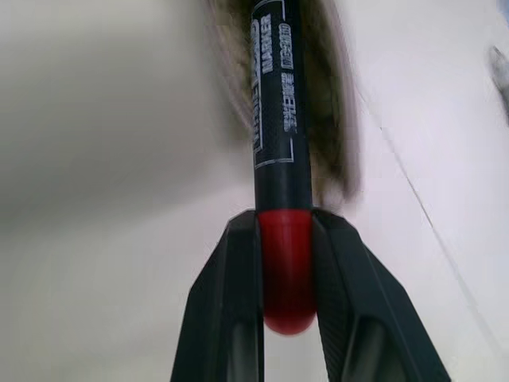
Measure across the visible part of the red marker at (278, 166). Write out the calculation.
True size: about 1.8 cm
Edges: (253, 168), (310, 165)
Size in pixels = sqrt((310 - 253)^2 + (168 - 165)^2) = 57 px
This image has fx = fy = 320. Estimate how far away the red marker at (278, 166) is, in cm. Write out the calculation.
Depth = focal length * true size / size in pixels = 320 * 1.8 / 57 = 10.1 cm
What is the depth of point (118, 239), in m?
0.131
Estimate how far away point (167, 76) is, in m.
0.158
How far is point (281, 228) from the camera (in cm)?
8.6
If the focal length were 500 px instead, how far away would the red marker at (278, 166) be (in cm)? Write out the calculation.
Depth = focal length * true size / size in pixels = 500 * 1.8 / 57 = 15.8 cm
